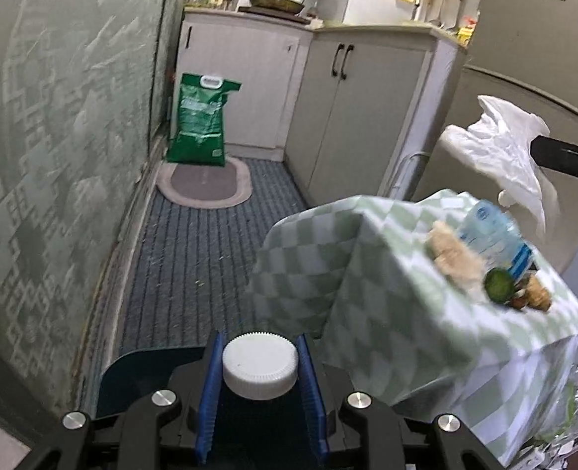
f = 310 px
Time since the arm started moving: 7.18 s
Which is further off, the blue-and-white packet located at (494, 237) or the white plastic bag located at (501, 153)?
the blue-and-white packet
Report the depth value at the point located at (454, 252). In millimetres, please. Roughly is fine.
208 mm
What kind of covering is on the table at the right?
The table is covered with a pale checked cloth.
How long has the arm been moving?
The arm has been moving for 7.18 s.
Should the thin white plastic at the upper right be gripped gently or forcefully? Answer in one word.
Gently
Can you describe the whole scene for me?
A gripper holds a round white object above a dark open container on the floor. To the right is a table with a checked cloth and assorted small items, with a second gripper and some thin white plastic above it. In the background, a green bag stands on the floor near pale cabinets.
